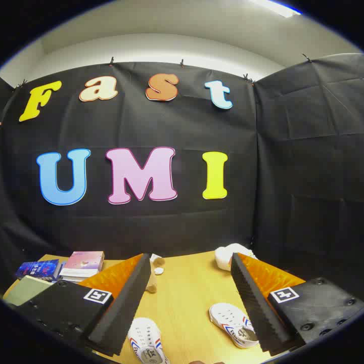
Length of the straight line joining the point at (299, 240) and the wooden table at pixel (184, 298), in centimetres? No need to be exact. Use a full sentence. The distance separating the point at (299, 240) and the wooden table at pixel (184, 298) is roughly 74 centimetres.
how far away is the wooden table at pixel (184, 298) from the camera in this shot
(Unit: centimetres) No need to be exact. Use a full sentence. The estimated depth of the wooden table at pixel (184, 298) from the camera is 42 centimetres.
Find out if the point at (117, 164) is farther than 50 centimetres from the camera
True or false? True.
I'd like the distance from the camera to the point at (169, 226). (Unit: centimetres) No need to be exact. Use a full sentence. The camera is separated from the point at (169, 226) by 86 centimetres.
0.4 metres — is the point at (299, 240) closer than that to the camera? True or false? False.
